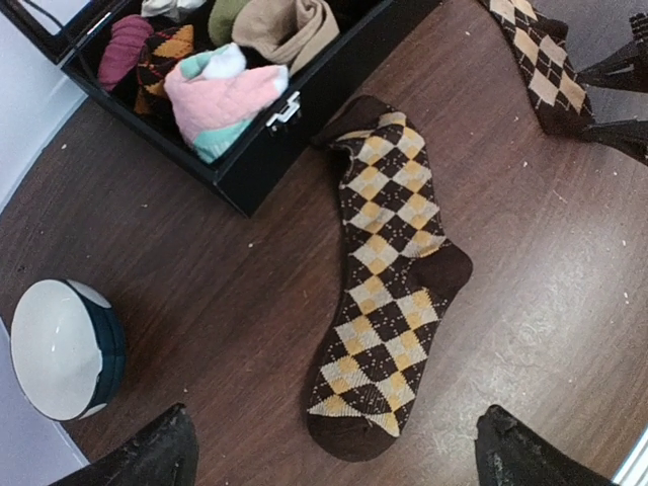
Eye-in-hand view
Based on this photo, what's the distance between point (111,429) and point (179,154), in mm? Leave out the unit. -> 251
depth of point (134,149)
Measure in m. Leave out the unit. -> 0.285
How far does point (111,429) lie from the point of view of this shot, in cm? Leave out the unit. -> 23.9
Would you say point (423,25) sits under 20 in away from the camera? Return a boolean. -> True
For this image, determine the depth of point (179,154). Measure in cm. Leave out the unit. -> 19.7
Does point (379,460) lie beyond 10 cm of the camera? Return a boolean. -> True
